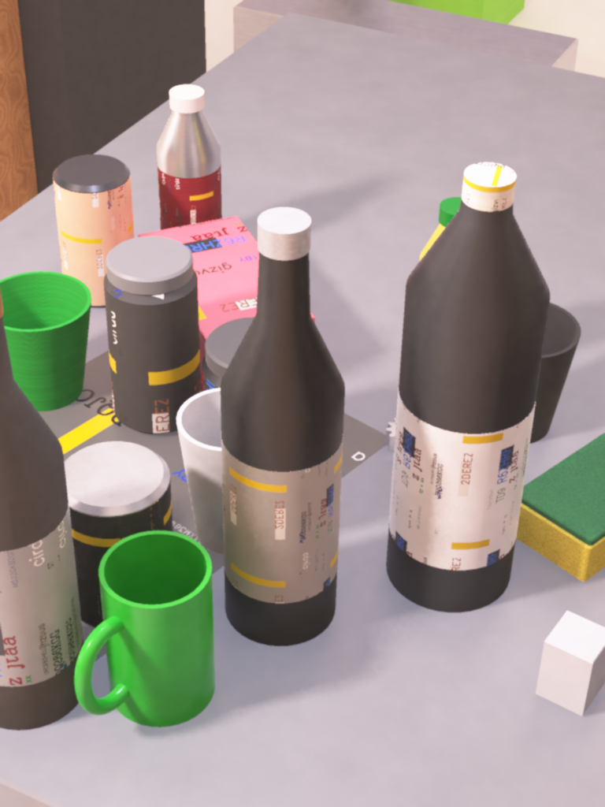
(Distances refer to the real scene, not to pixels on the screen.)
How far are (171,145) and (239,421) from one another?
47.1 centimetres

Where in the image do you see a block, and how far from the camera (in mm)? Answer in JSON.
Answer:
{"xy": [573, 663], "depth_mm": 883}

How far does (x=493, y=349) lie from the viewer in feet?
2.770

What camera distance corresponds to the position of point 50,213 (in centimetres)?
140.5

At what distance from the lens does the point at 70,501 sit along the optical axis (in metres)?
0.896

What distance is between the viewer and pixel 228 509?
2.953 ft

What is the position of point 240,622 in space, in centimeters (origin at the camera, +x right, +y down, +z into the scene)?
(-4.1, 14.5, 94.8)

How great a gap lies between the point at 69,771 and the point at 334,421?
0.266m

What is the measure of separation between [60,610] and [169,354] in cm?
28.4

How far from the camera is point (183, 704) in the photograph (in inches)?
34.79

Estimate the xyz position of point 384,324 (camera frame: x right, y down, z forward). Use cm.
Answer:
(7.3, -7.0, 125.8)

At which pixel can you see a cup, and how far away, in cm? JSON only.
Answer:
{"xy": [50, 349], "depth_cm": 110.3}

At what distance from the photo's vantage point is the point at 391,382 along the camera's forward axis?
118.8 cm

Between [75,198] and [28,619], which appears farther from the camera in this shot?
[75,198]

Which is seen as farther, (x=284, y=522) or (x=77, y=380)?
(x=77, y=380)

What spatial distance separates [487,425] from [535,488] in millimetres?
156

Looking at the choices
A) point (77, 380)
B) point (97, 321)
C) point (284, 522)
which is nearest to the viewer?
point (284, 522)

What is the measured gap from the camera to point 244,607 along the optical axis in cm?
93.6

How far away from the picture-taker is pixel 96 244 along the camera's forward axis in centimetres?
122.8
